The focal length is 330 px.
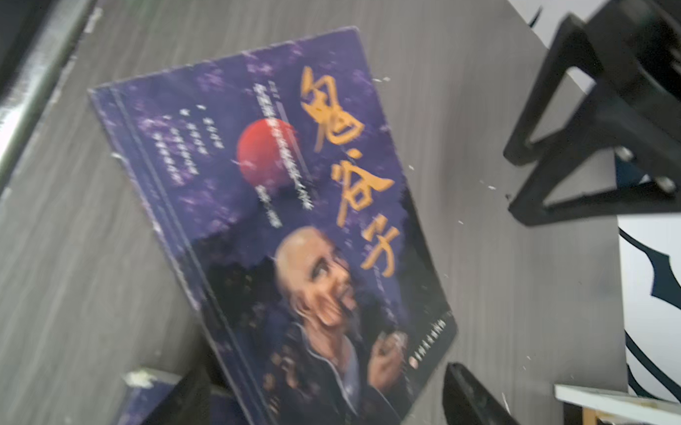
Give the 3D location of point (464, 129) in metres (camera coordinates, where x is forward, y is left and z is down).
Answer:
(0.318, -0.118, -0.075)

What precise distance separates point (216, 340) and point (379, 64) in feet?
0.698

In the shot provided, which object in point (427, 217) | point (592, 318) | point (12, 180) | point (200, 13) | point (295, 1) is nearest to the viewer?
point (12, 180)

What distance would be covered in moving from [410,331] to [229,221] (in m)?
0.129

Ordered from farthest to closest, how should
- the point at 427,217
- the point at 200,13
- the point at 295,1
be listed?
1. the point at 427,217
2. the point at 295,1
3. the point at 200,13

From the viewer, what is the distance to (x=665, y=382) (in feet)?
1.659

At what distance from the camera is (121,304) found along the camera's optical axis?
0.143m

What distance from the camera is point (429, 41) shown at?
29.9 centimetres

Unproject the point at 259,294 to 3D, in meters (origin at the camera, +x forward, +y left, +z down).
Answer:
(0.160, 0.039, 0.036)

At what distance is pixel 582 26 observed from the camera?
0.161 m

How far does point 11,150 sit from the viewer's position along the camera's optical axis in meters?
0.124

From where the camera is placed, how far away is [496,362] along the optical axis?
30.8 centimetres

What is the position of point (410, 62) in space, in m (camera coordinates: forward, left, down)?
(0.280, -0.059, -0.121)

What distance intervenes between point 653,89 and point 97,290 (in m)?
0.220

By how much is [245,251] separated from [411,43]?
0.738 feet

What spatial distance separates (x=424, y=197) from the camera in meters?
0.273

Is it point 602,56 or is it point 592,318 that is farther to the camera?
point 592,318

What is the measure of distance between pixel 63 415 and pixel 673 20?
25.6cm

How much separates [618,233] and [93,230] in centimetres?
69.8

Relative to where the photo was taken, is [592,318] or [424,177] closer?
[424,177]

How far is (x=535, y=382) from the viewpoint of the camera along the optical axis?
0.344 m

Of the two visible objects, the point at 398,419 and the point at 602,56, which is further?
the point at 398,419

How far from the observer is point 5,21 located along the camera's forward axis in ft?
0.391
